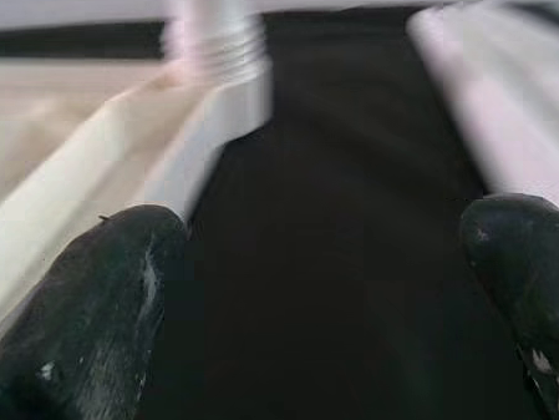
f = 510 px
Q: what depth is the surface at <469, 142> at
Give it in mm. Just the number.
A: 235
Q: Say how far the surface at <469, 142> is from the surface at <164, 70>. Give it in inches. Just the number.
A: 6.5
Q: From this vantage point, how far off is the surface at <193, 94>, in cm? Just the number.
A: 25.1
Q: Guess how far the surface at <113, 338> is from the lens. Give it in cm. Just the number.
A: 6.7
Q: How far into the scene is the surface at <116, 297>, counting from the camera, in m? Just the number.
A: 0.069
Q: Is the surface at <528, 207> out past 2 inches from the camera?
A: yes
